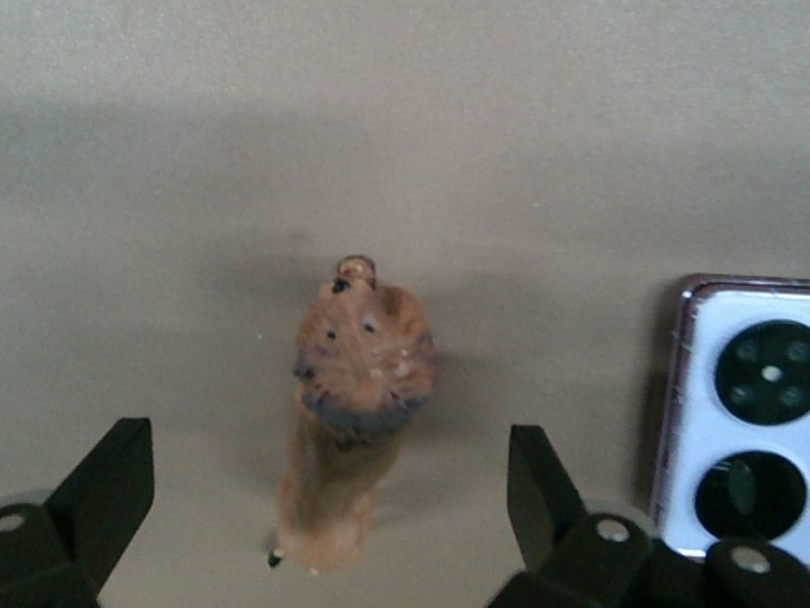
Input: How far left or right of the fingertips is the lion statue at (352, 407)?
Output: 7 millimetres right.
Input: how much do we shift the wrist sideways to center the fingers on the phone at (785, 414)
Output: 126 millimetres right.
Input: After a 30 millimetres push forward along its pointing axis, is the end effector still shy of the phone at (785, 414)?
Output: No.
